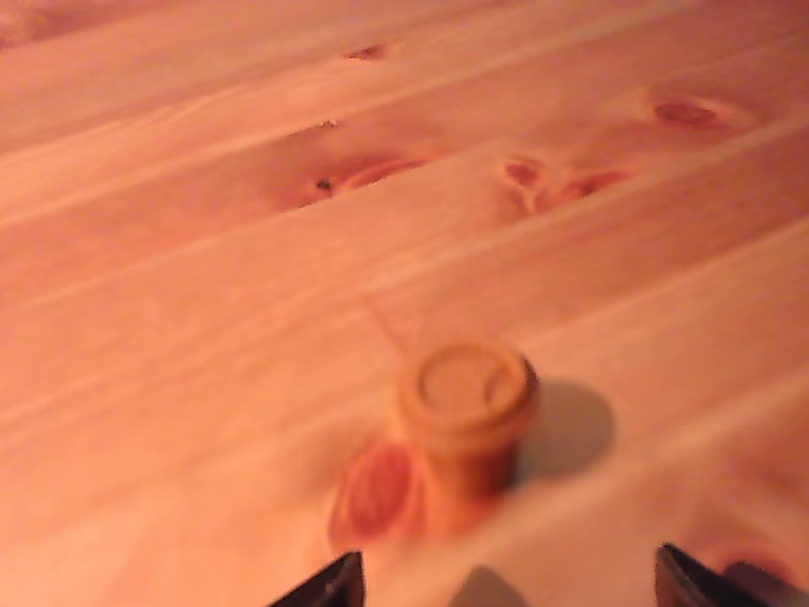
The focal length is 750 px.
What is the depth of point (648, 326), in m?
0.209
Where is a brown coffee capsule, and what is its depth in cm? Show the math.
Pixel: (468, 391)
Edges: (400, 389), (524, 433)
Size in the image = sqrt((524 - 400)**2 + (433 - 389)**2) = 132 px
Physical size ~ 2.8 cm
Distance = focal length * physical size / size in the image = 750 * 2.8 / 132 = 15.9 cm
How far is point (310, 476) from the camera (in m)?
0.182
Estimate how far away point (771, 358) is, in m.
0.199
